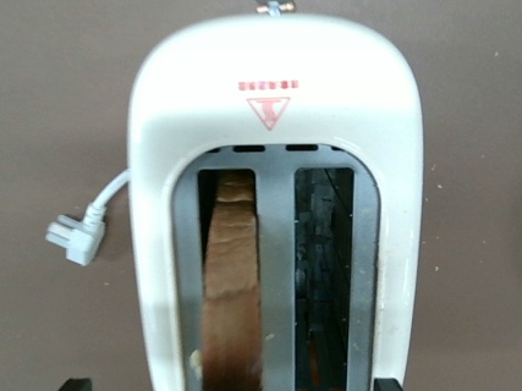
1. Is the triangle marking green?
No, it's red.
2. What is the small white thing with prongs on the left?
It is an electrical plug.
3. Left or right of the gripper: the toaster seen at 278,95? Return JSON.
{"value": "right"}
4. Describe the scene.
A white appliance with two long slots is seen from above on a brown surface. One slot holds something brown while the other looks mostly dark and empty. A white cord with a plug lies to the left.
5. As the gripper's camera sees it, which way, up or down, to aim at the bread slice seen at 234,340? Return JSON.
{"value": "up"}
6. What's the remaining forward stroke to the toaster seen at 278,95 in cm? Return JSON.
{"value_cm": 3.1}
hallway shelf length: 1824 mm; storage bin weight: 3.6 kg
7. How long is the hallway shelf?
The hallway shelf is 1824 mm long.
